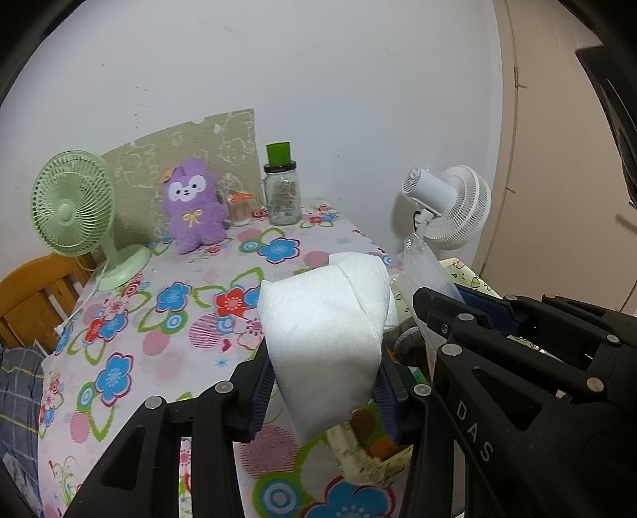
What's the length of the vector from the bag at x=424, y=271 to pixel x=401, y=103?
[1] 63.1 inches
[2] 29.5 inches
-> 2
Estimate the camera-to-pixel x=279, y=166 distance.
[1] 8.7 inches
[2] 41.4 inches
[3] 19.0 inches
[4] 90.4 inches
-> 3
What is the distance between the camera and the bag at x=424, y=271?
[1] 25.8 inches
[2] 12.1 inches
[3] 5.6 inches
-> 3
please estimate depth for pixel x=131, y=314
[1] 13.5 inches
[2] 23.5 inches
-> 1
